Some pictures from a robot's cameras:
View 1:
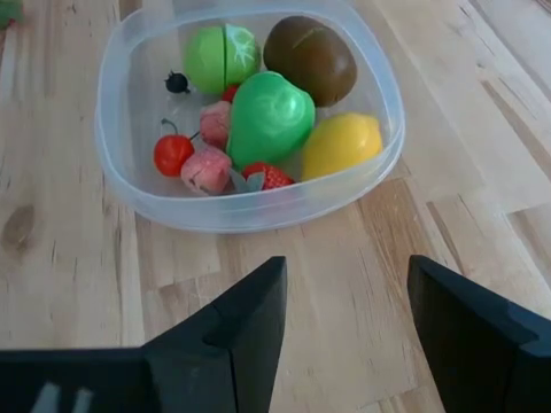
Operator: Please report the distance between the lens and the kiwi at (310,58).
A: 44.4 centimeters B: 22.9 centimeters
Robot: B
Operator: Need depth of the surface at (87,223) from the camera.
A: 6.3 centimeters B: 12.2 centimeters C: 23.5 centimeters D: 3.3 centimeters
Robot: C
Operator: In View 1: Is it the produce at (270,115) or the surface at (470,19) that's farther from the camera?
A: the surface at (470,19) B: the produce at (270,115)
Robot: A
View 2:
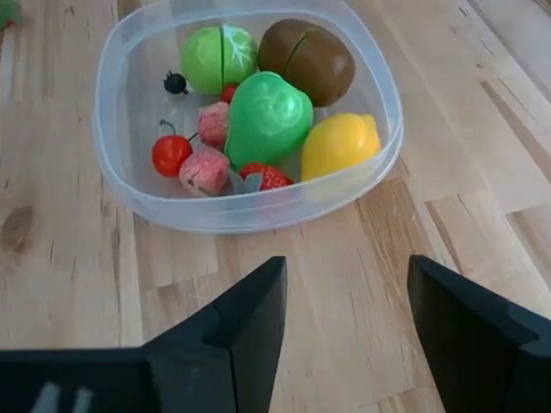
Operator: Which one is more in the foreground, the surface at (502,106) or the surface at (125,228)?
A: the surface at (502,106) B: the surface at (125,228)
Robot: B
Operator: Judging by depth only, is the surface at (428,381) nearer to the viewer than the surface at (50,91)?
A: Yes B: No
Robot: A
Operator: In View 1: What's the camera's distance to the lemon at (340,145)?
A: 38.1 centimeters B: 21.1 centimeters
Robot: B
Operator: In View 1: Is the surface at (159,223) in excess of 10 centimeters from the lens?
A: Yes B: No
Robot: A
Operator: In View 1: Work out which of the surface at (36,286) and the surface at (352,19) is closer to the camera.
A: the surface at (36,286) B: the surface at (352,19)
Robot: A
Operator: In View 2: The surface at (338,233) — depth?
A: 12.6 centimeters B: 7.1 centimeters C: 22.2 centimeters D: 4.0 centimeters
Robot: C
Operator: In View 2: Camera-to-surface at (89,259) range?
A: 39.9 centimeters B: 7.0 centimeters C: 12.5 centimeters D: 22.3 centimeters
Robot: D
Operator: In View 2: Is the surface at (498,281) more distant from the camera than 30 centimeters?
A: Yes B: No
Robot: B
